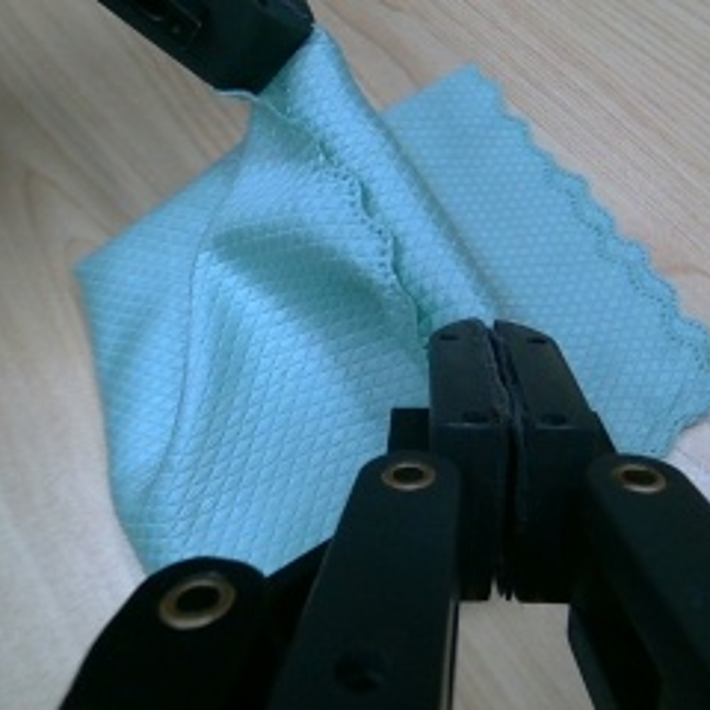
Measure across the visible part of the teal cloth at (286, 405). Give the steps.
Physical size ≈ 14.8 cm
Edge pixels: (127, 534), (569, 177)
Size in pixels = √((569 − 127)² + (534 − 177)²) = 568 px
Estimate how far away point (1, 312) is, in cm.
17.5
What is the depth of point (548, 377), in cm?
8.9
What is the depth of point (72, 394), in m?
0.16
